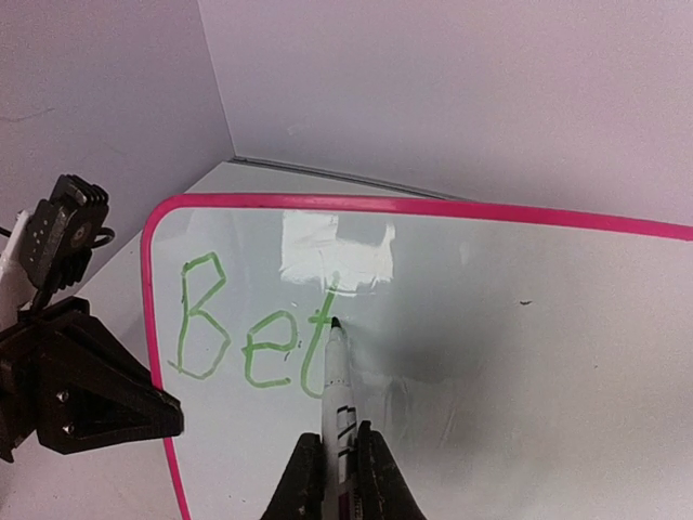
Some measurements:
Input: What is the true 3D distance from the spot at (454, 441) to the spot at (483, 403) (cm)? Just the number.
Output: 2
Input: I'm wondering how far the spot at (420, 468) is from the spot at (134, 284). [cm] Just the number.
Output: 48
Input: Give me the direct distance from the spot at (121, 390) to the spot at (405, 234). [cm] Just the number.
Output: 15
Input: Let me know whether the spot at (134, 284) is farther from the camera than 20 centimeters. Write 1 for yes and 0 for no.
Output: 1
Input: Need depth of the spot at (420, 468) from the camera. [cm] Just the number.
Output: 15
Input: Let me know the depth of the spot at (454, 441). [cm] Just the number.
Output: 14
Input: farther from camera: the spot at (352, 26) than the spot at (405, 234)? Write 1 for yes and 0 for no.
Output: 1
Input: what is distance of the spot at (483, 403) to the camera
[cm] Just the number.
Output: 14
